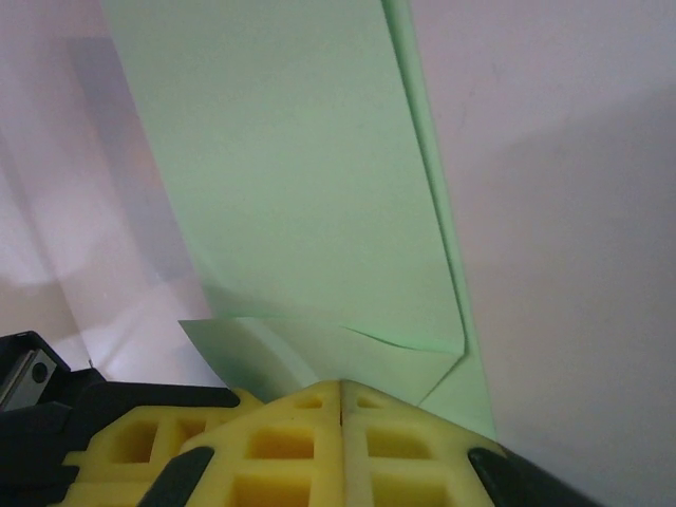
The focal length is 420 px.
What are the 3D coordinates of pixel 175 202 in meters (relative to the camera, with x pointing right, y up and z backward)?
(-0.048, 0.015, -0.124)

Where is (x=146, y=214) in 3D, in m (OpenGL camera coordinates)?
(-0.078, 0.016, -0.169)

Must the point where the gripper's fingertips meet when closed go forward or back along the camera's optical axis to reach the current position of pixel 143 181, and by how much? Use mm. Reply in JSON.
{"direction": "forward", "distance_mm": 62}

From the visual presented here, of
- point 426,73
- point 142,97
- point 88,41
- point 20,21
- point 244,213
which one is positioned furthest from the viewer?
point 20,21

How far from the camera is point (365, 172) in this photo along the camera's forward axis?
0.06 metres

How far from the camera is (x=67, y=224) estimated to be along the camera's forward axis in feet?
1.19

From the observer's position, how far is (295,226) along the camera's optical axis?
8.3 cm

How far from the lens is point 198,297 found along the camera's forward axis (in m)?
0.16

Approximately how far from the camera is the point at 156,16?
3.77 inches

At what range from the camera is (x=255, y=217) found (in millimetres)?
92

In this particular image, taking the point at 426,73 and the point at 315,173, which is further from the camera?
the point at 315,173

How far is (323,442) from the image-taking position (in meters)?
0.07

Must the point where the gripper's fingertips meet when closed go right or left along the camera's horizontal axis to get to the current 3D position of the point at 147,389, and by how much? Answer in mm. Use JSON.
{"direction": "left", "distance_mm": 52}

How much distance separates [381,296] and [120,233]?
18.9 centimetres

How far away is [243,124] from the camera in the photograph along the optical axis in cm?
8.4

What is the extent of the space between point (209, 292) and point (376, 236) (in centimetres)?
7.9

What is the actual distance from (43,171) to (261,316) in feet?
1.19

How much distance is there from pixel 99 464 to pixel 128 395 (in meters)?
0.02

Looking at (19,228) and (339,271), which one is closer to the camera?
(339,271)

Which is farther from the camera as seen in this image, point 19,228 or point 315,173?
point 19,228

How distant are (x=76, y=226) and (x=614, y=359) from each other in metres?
0.36

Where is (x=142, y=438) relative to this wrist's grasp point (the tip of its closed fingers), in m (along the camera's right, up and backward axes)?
(-0.050, -0.013, -0.010)

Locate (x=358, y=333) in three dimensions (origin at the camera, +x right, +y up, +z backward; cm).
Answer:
(0.4, -1.5, -8.0)

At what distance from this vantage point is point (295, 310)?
94 millimetres

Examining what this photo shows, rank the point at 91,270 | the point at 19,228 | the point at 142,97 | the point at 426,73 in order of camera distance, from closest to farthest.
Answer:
the point at 426,73
the point at 142,97
the point at 91,270
the point at 19,228

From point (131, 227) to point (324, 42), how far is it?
6.48 inches

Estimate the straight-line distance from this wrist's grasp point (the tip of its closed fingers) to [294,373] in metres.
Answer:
0.02
